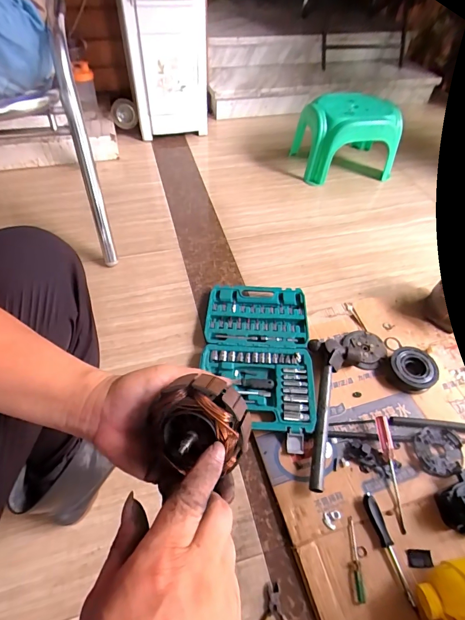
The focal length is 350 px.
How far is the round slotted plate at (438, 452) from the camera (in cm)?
68.2
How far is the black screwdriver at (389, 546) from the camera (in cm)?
57.6
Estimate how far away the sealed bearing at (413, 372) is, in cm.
79.5
